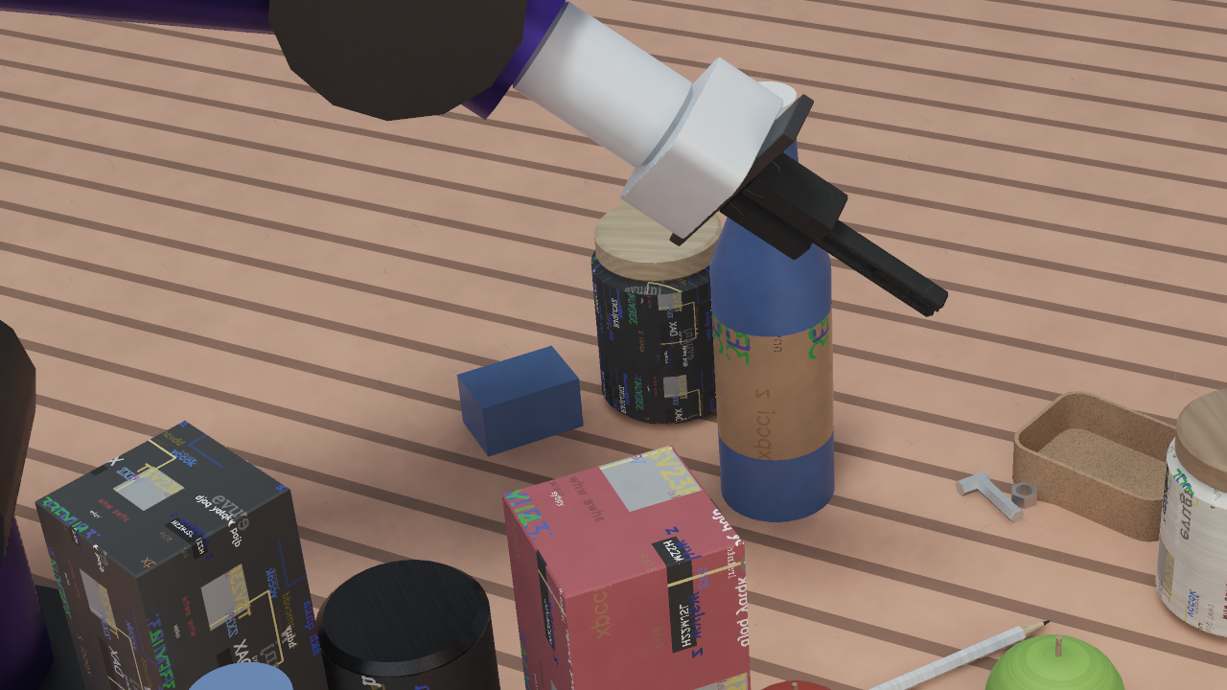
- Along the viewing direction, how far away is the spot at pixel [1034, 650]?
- 93.3 cm.
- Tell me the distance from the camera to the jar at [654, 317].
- 114.3 cm.
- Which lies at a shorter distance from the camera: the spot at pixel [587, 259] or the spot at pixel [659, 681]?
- The spot at pixel [659, 681].
